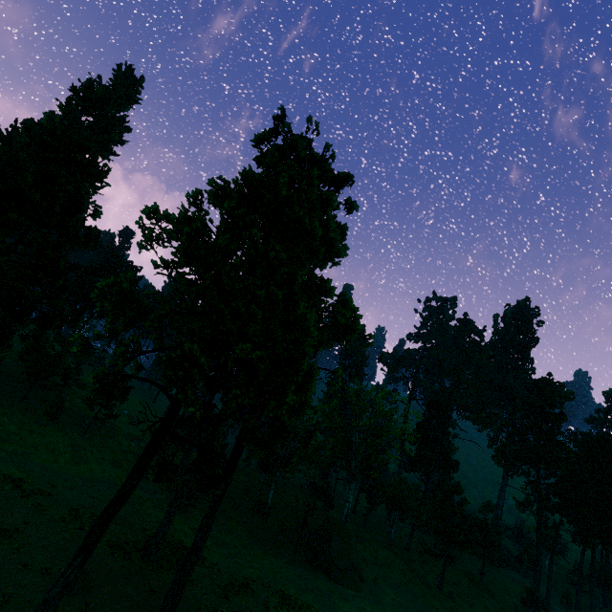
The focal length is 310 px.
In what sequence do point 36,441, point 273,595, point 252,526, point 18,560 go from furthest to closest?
point 252,526, point 36,441, point 273,595, point 18,560

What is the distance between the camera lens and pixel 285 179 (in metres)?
13.2

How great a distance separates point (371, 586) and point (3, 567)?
124 feet

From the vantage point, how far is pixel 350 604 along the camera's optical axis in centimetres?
3189

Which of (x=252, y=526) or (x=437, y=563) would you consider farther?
(x=437, y=563)

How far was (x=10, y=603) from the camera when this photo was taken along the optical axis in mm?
17078

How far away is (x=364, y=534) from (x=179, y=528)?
3016cm

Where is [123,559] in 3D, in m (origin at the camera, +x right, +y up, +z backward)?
(-14.34, -19.99, -24.09)

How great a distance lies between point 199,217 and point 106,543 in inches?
1104

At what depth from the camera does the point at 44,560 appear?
2066 cm

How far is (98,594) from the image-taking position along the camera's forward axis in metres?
20.2

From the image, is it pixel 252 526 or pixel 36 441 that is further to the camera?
pixel 252 526

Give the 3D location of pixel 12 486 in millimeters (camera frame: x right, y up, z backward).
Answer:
(-24709, -15196, -25797)

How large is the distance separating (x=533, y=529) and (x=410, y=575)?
4186 cm

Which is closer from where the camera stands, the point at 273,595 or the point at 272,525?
the point at 273,595

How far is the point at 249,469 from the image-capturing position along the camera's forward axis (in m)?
65.1

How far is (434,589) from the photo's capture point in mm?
42156

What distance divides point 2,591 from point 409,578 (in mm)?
45623

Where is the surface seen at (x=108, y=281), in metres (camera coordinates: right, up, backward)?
(-7.37, 0.91, -11.42)

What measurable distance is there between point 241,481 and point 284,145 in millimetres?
57300

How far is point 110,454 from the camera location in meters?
40.2

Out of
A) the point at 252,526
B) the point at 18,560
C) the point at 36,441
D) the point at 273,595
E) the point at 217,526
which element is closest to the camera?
the point at 18,560

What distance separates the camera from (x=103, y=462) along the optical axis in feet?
122
